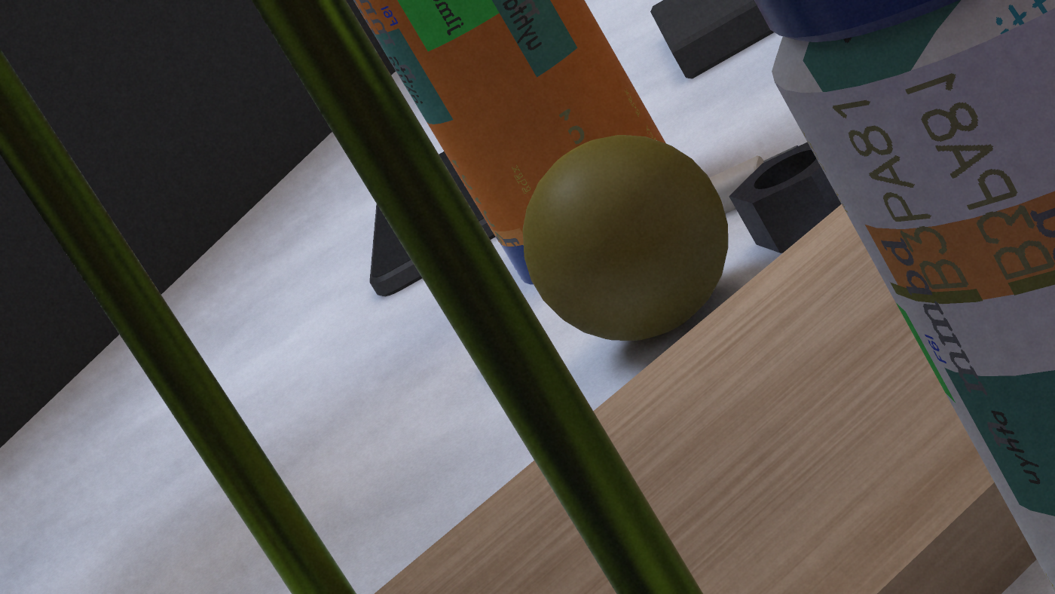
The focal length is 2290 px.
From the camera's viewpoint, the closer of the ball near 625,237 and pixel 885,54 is pixel 885,54.
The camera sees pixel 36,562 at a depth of 76.8 centimeters.
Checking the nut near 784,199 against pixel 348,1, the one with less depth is the nut near 784,199.
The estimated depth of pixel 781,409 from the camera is 49.6 centimeters.
